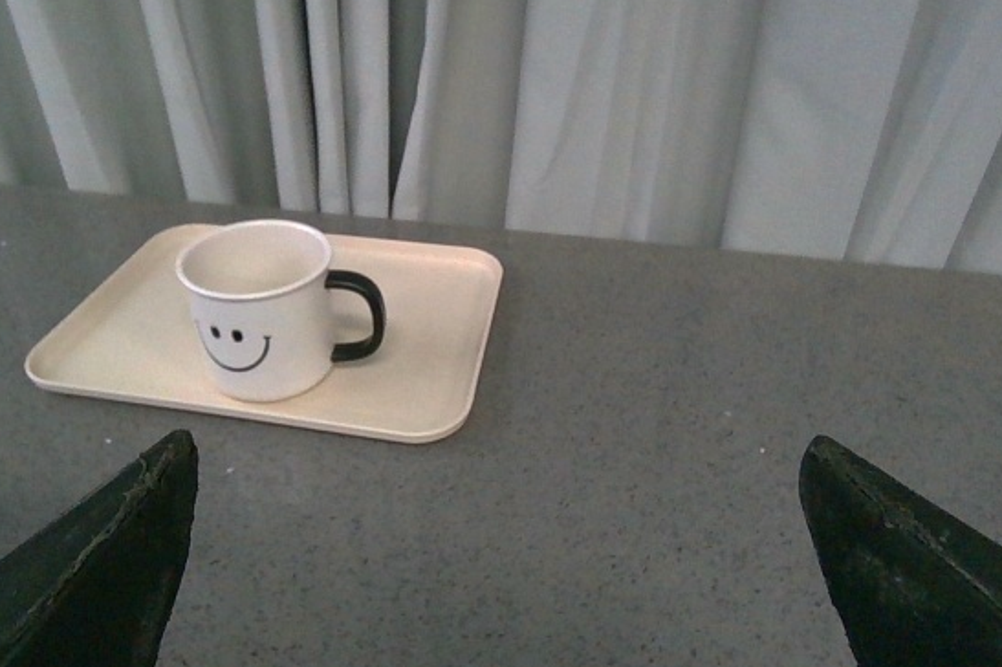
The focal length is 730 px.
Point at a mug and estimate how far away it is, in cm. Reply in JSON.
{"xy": [259, 275], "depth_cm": 49.5}
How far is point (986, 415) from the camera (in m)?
0.461
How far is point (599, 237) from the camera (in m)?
0.668
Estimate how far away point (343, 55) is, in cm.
62.2
